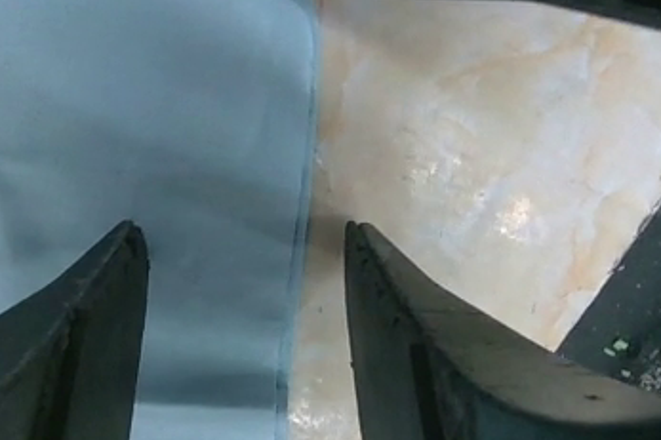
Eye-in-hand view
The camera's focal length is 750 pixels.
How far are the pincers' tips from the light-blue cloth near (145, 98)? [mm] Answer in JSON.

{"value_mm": 35}

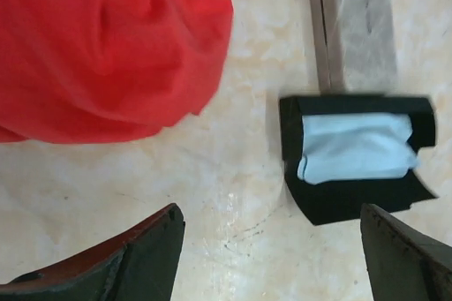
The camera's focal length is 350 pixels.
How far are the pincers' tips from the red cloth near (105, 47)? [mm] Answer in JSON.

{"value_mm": 143}

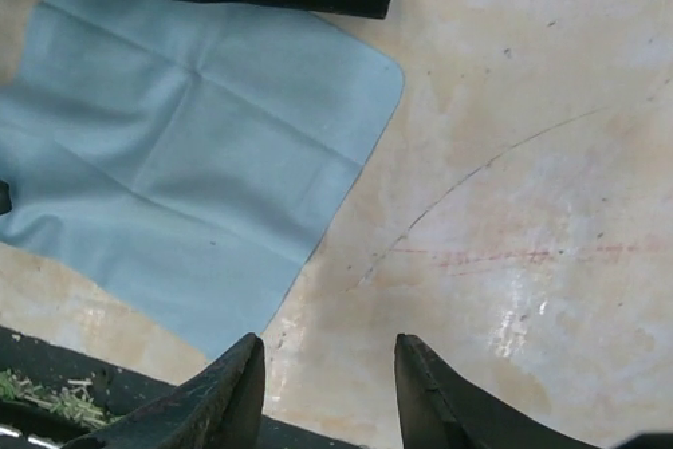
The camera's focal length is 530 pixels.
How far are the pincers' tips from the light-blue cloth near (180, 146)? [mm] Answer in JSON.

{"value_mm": 101}

